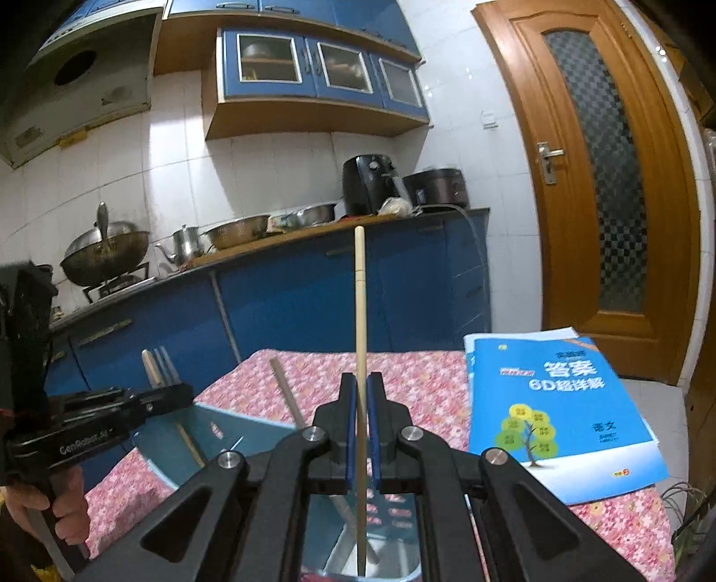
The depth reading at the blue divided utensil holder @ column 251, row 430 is 15 centimeters.
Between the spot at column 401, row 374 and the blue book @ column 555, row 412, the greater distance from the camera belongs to the spot at column 401, row 374.
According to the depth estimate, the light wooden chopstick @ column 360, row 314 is 13 centimeters from the camera.
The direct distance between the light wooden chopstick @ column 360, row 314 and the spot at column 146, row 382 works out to 58 centimeters.
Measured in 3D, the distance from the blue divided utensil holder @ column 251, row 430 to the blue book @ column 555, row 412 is 27 centimeters.
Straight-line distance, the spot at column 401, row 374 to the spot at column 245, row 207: 98 centimeters.
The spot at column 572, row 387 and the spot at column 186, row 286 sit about 67 centimeters from each other.
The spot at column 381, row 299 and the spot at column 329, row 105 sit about 81 centimeters from each other.
